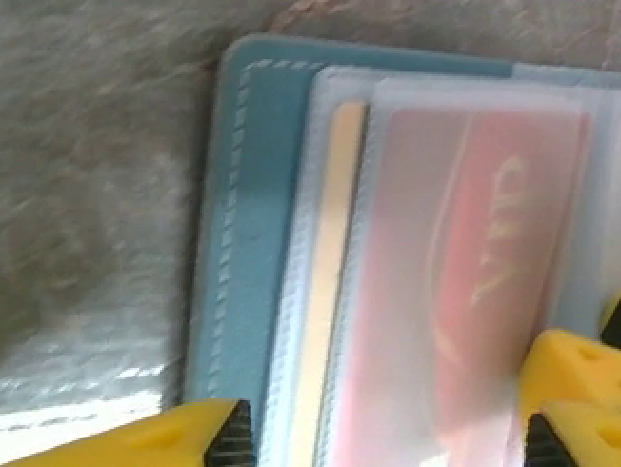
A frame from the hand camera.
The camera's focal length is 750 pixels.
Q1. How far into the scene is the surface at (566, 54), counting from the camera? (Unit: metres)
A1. 0.148 m

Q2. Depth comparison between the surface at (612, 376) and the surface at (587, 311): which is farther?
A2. The surface at (587, 311)

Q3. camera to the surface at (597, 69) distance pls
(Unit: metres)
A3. 0.153 m

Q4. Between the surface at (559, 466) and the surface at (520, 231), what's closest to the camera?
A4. The surface at (559, 466)

